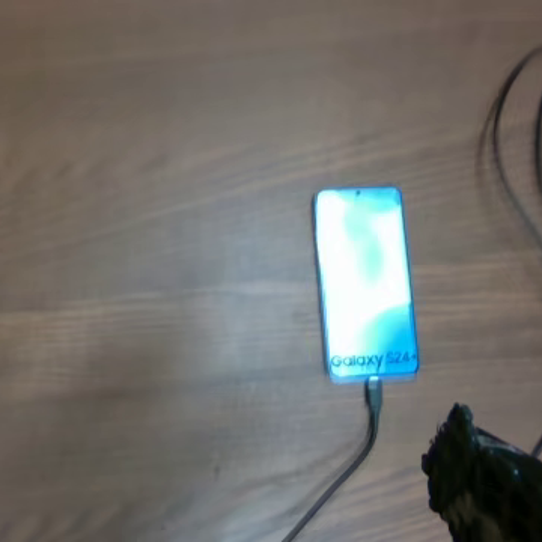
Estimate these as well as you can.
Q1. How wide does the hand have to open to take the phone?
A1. 0.076 m

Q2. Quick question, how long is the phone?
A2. 0.157 m

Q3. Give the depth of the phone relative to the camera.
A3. 0.413 m

